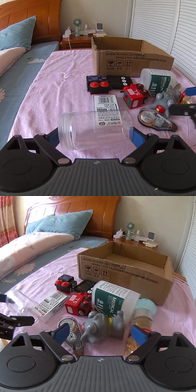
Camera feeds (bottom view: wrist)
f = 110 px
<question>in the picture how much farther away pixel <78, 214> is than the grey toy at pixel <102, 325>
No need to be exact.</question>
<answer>About 32 inches.</answer>
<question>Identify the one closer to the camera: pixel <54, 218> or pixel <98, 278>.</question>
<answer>Pixel <98, 278>.</answer>
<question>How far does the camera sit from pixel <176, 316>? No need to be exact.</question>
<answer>About 9 inches.</answer>
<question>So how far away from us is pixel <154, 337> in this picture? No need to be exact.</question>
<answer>About 3 inches.</answer>
